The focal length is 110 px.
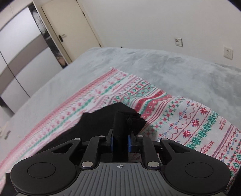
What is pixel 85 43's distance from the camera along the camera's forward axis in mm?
1912

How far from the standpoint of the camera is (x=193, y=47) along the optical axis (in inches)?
31.33

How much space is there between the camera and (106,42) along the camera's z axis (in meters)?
1.95

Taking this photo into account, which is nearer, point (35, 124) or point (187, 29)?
point (35, 124)

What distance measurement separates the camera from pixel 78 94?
1.483 feet

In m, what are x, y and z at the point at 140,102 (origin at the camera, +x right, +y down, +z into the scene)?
(0.048, -0.006, 0.270)

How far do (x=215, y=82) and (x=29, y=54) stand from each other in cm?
211.8

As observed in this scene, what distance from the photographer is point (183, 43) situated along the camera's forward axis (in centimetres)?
85.8

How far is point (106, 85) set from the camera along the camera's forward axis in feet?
1.33

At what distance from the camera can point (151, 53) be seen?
444mm

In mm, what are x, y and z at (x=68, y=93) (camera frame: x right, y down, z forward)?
(-255, -57, 512)

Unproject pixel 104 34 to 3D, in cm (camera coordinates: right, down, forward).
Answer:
(-31.0, -131.0, 180.6)

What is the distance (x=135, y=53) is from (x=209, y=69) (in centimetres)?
36.1

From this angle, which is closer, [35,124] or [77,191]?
[77,191]

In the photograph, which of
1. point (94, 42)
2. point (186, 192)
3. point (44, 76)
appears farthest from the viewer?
point (94, 42)

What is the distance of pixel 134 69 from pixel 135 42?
1.24 metres

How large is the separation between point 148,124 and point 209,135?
12.7 centimetres

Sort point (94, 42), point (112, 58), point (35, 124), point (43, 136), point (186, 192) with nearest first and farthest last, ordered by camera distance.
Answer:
point (186, 192)
point (43, 136)
point (35, 124)
point (112, 58)
point (94, 42)

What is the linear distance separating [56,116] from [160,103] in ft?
1.26

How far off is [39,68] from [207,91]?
202.9 centimetres

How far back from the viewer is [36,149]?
0.30 metres

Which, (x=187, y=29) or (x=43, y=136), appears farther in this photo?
(x=187, y=29)

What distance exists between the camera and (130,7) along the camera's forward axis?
3.162 feet
